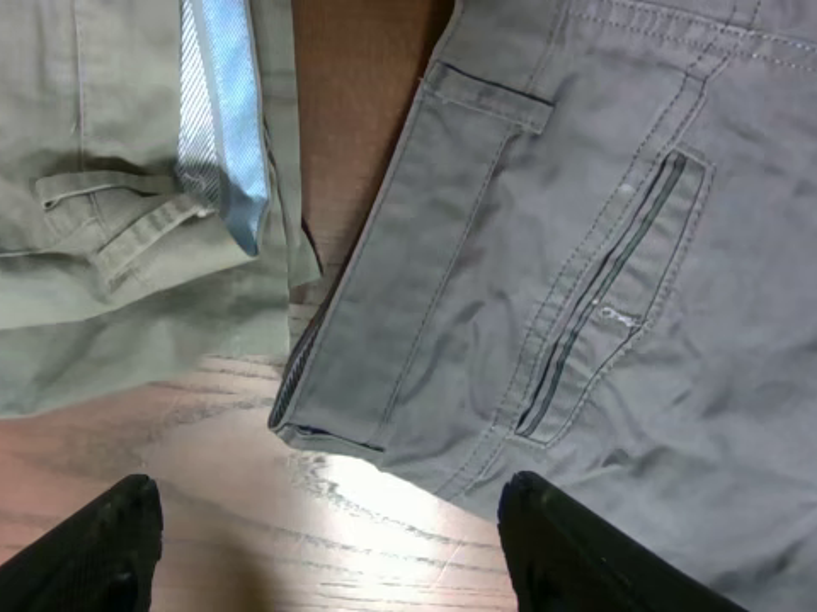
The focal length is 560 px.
(1) From the wrist camera view, how far is the grey cloth at (594, 328) from the fingertips? Reply in plain English.
Solution: From the end effector fingertips to the grey cloth at (594, 328) it is 7.4 inches.
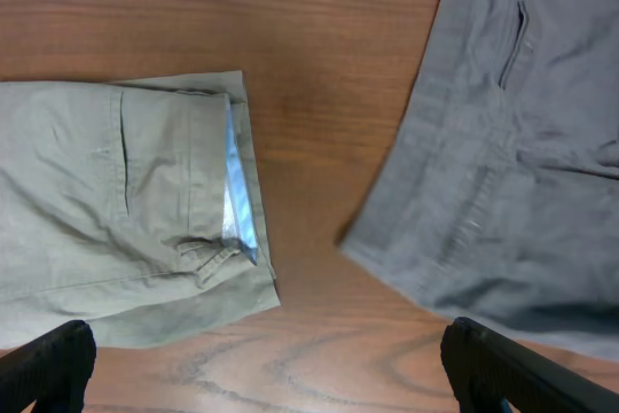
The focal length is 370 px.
(2) From the wrist camera view, how far is the grey cloth at (108, 254) from the fingertips? Reply in plain English.
Solution: From the end effector fingertips to the grey cloth at (108, 254) it is 12.0 inches.
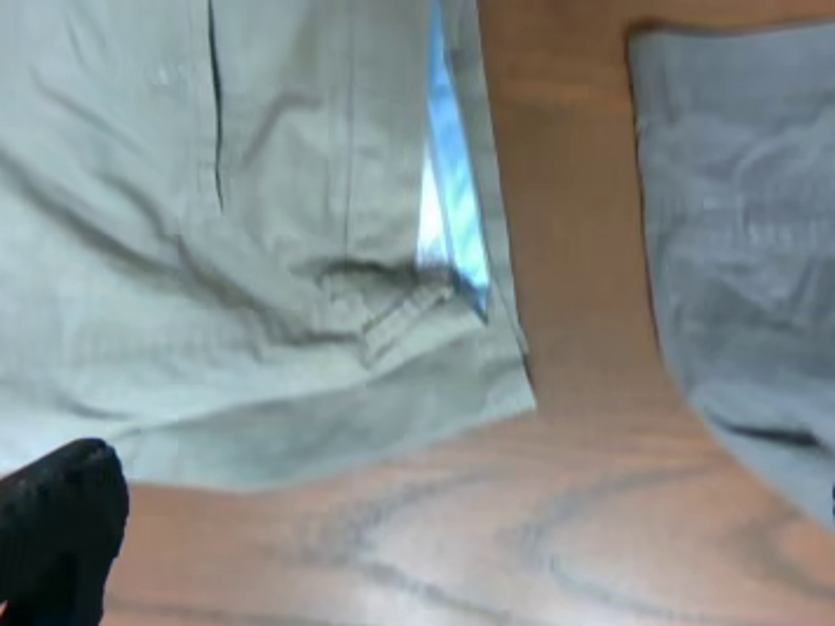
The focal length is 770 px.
(3) From the wrist camera view, how far is the khaki shorts at (184, 308) from the fingertips? Reply in plain English.
Solution: From the end effector fingertips to the khaki shorts at (184, 308) it is 11.3 inches.
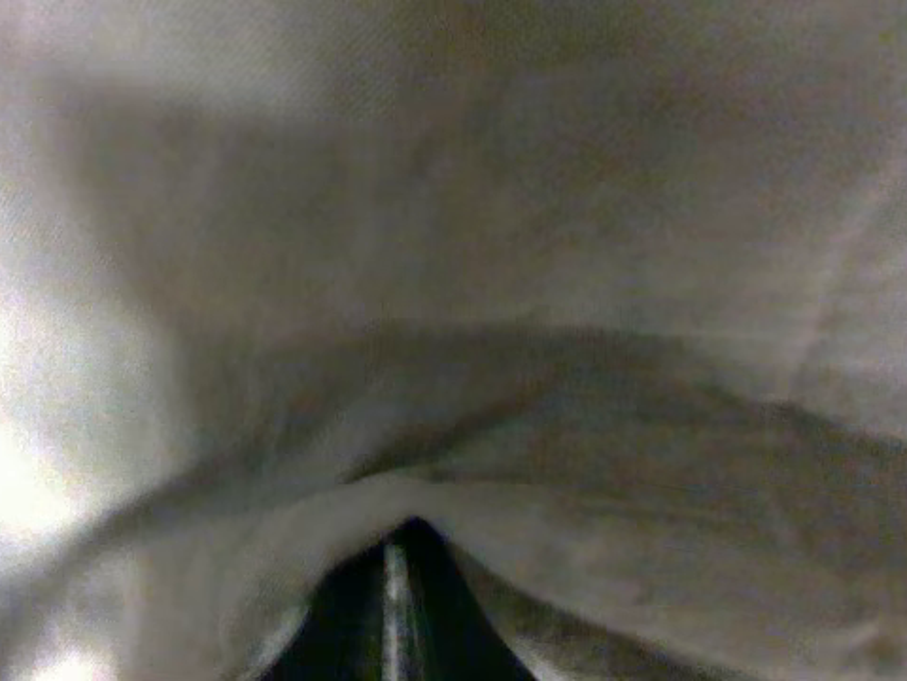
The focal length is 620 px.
(4) From the wrist camera view, how far is the grey cloth at (274, 275) from the fingertips? Reply in plain English.
Solution: From the end effector fingertips to the grey cloth at (274, 275) it is 2.2 inches.
